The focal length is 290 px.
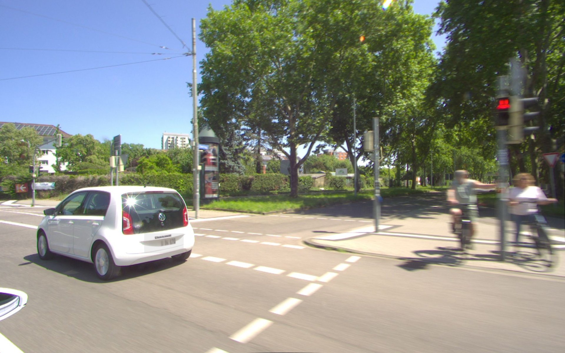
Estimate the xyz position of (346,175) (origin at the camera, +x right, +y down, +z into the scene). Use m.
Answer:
(16.20, -1.58, 73.30)

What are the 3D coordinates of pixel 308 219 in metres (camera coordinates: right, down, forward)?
(1.15, 1.65, 13.07)

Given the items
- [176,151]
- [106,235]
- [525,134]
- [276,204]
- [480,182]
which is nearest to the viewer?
[106,235]

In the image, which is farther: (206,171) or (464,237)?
(206,171)

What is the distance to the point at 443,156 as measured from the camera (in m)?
67.2

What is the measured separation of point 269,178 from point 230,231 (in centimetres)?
3602

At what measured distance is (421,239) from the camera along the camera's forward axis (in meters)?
8.10

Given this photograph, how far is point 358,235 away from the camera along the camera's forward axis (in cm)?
897

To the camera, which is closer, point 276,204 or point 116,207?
point 116,207

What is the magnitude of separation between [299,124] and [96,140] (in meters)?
67.8

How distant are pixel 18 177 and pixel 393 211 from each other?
3606 centimetres

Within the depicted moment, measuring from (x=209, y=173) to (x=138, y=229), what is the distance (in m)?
14.7

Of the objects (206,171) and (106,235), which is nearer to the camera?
(106,235)

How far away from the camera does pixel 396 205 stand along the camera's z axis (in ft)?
68.7

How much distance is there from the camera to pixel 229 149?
43.9 meters

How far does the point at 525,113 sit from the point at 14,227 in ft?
51.3

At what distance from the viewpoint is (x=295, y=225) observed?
1128cm

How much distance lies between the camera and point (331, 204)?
68.1 ft

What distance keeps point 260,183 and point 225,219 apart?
31266 mm

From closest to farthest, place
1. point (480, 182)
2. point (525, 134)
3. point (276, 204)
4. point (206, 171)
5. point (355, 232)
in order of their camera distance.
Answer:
point (525, 134)
point (480, 182)
point (355, 232)
point (276, 204)
point (206, 171)

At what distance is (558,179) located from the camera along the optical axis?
19082mm

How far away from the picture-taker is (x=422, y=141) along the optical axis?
178 feet

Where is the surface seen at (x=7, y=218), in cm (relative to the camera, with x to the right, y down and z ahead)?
(-1294, 164, 1356)
